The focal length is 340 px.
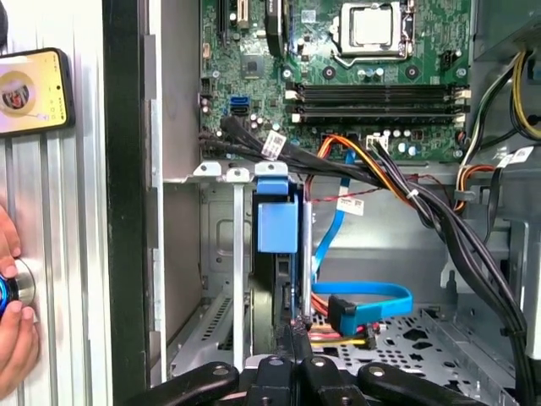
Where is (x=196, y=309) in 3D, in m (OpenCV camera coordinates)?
(-0.067, 0.094, 0.309)

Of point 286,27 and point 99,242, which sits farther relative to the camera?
point 99,242

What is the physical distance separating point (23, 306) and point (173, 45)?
313 millimetres

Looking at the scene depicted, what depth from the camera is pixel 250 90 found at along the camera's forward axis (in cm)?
31.1

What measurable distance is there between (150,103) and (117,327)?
0.116 meters

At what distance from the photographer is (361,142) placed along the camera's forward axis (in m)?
0.296

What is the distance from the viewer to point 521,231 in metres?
0.296

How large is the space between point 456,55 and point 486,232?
0.517 feet

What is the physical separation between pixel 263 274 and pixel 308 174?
0.342ft

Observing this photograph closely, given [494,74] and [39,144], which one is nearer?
[494,74]

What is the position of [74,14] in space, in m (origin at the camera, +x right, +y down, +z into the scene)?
(-0.198, -0.196, 0.336)

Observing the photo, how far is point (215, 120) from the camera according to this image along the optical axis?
315mm

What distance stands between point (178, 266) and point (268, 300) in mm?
107

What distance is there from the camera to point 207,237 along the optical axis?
1.110 feet

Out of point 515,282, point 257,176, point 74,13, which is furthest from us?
point 74,13

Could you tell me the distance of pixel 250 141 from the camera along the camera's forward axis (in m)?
0.254

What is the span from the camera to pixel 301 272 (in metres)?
0.191

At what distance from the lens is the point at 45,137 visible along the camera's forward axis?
348mm

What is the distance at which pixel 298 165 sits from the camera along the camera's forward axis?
25.6 cm

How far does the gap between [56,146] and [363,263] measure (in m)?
0.339

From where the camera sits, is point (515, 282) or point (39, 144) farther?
point (39, 144)

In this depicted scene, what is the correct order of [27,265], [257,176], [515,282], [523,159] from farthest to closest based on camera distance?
[27,265] > [515,282] > [523,159] > [257,176]

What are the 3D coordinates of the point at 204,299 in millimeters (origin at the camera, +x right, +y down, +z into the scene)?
(-65, 92, 334)
